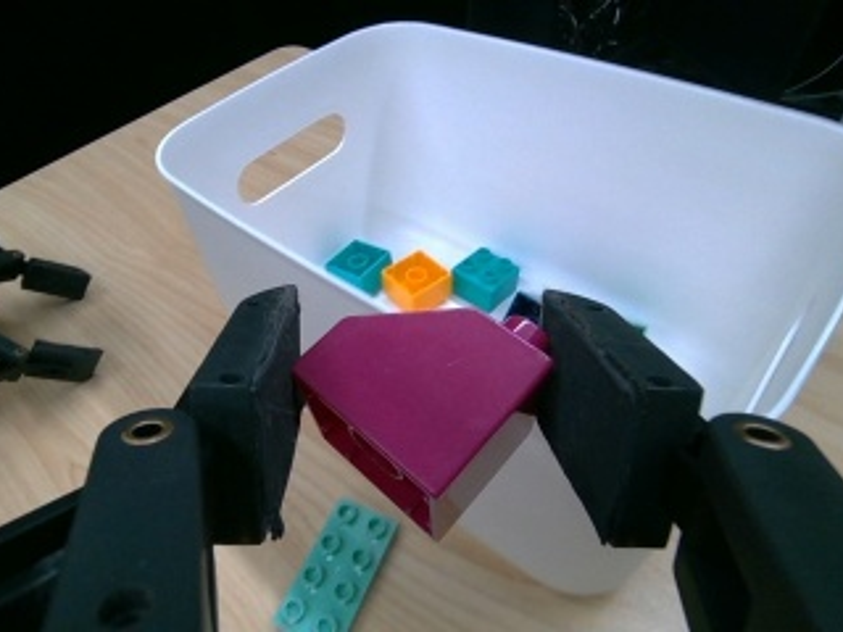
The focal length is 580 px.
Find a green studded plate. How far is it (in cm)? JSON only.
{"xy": [338, 567], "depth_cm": 25.9}
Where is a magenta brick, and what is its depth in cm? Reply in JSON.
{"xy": [430, 393], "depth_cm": 9.3}
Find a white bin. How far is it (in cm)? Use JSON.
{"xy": [738, 172], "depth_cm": 25.2}
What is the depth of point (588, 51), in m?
1.760
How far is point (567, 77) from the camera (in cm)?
28.2
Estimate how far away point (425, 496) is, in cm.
8.3
